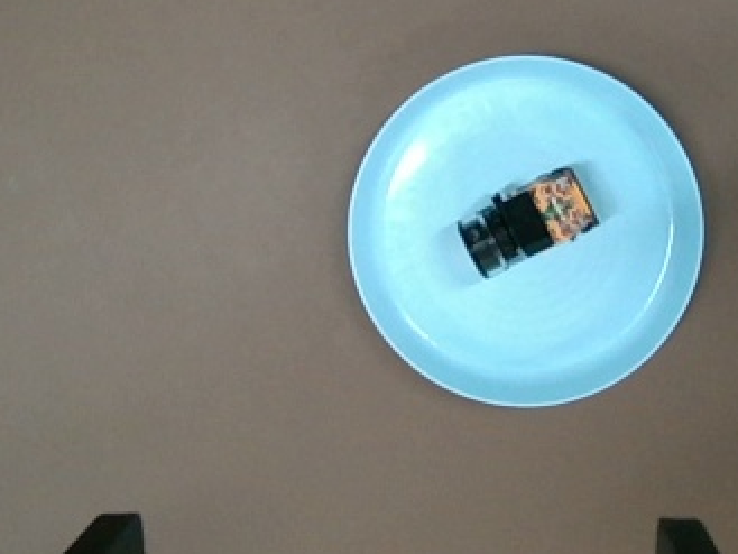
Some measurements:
Looking from the camera, how much further away is the spot at pixel x=214, y=463 than the spot at pixel x=528, y=200 in centimeters? Answer in JSON. Answer: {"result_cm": 9.0}
Looking from the camera, how much further away is the spot at pixel x=48, y=449 than the spot at pixel x=393, y=198 in centimeters? Answer in JSON. Answer: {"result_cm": 7.2}
Looking from the camera, how much further away is the spot at pixel x=19, y=373 than the spot at pixel x=505, y=1 in centimeters? Answer in JSON. Answer: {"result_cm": 8.6}
How far off is the spot at pixel x=351, y=205 from whoever took this picture in centimeters? Answer in JSON. Answer: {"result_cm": 46.4}
Give me the direct distance from the spot at pixel x=505, y=1 to the spot at pixel x=351, y=205. Report lengths in centimeters. Answer in JSON. Answer: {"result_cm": 13.5}
